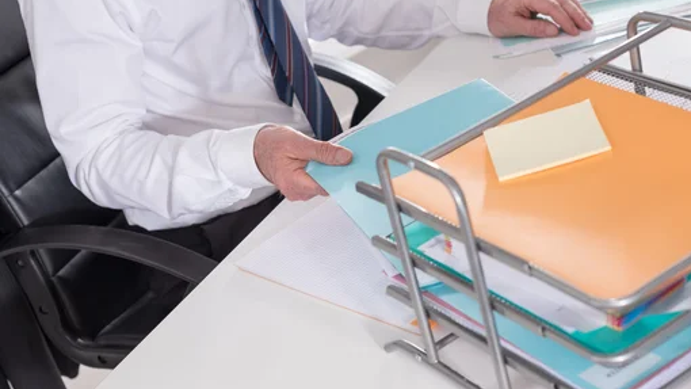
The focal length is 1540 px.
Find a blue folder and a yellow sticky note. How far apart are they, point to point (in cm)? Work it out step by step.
Blue folder: pixel (403, 137), depth ≈ 157.7 cm
Yellow sticky note: pixel (546, 141), depth ≈ 141.2 cm
Gap in the image plane ≈ 13.2 cm
Depth gap = 157.7 - 141.2 = 16.5 cm
Total distance = sqrt(gap in the image plane^2 + depth gap^2) = sqrt(13.2^2 + 16.5^2) = 21.1 cm
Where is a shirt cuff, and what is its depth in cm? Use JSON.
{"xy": [241, 157], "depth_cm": 171.1}
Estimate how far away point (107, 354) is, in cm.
192.0
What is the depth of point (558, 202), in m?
1.33
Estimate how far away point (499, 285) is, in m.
1.31
